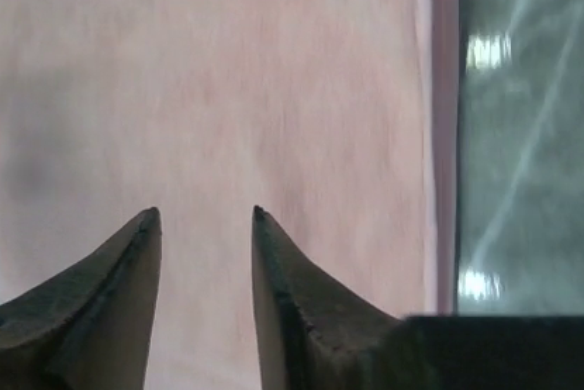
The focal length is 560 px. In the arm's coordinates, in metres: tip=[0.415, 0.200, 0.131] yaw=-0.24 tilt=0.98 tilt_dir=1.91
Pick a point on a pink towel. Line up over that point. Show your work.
Pink towel: at (204, 64)
Where the gripper would land: (383, 176)
Offset right in the picture ≈ -0.099 m
Offset up in the picture ≈ 0.051 m
Picture right, in the arm's axes = (cos(yaw), sin(yaw)) = (cos(-0.24), sin(-0.24)) = (0.971, -0.238)
Picture up, in the arm's axes = (-sin(yaw), cos(yaw)) = (0.238, 0.971)
Move = offset right × picture right + offset up × picture up = -0.099 × (0.971, -0.238) + 0.051 × (0.238, 0.971) = (-0.084, 0.073) m
Target = tip + move = (0.415, 0.200) + (-0.084, 0.073) = (0.331, 0.273) m
Length of the move = √((-0.084)² + 0.073²) = 0.111 m
Lined up already (within 0.02 m)? 0.111 ≥ 0.02, so no
